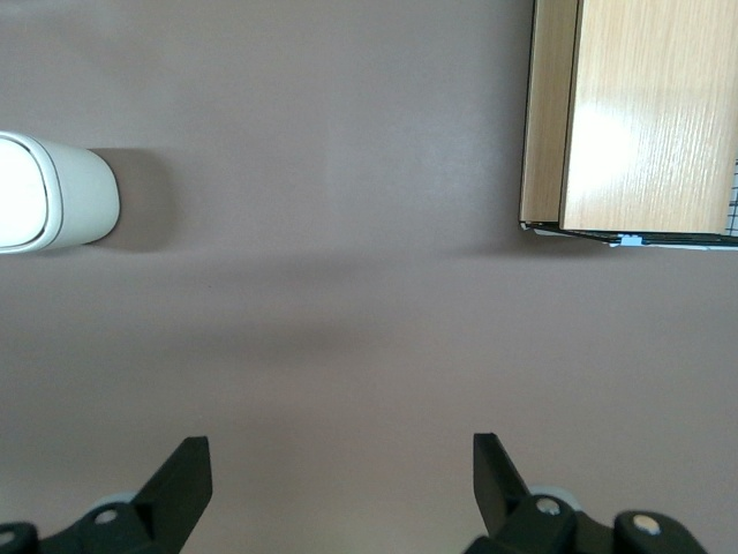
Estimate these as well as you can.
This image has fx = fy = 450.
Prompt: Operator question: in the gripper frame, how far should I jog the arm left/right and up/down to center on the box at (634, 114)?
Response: It's 9.9 inches right and 6.7 inches up.

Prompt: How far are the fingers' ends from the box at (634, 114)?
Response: Estimated at 16.2 inches.

